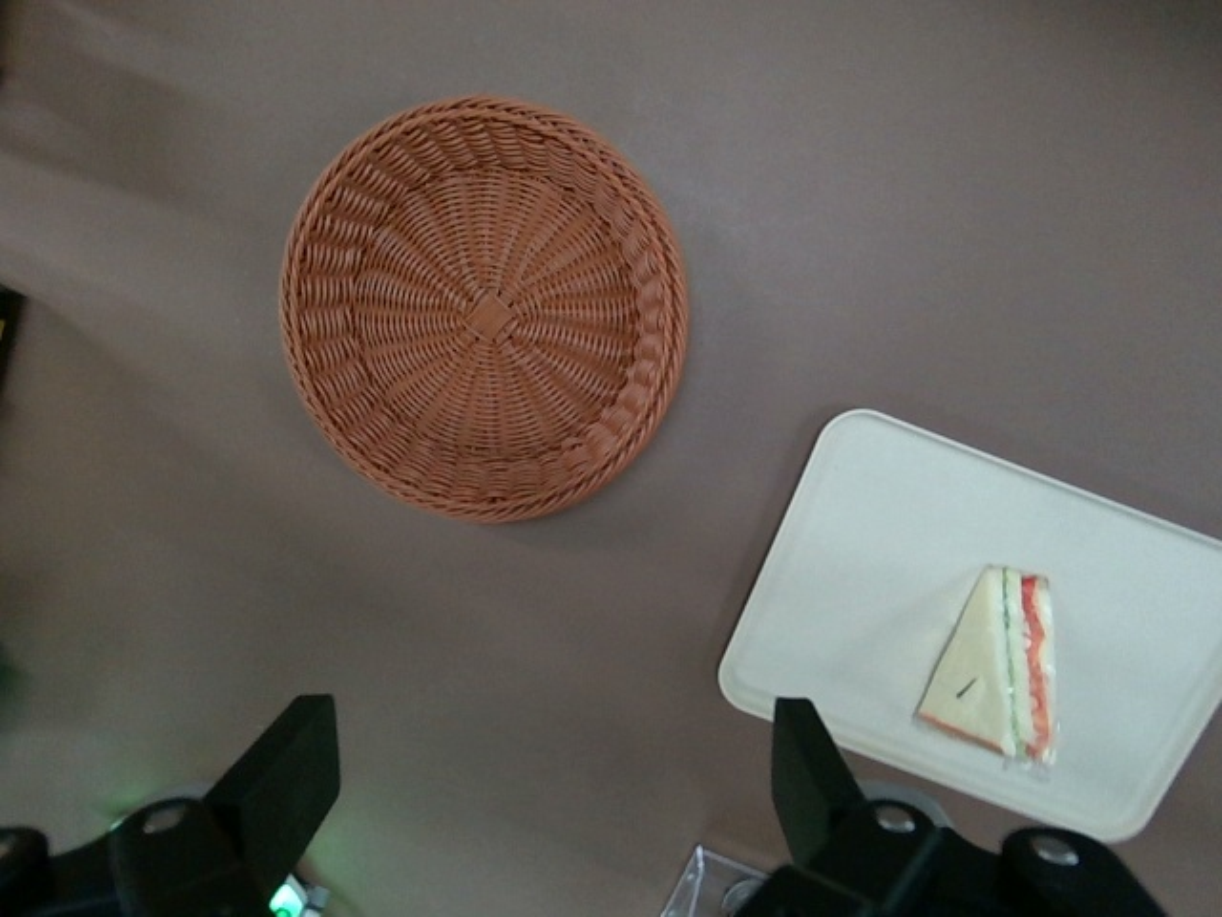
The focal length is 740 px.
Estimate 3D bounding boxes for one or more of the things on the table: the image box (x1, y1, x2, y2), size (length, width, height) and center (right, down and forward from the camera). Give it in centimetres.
1. round wicker basket: [281, 97, 687, 522]; [28.2, 28.2, 5.9]; [-9.0, -10.3, 54.7] cm

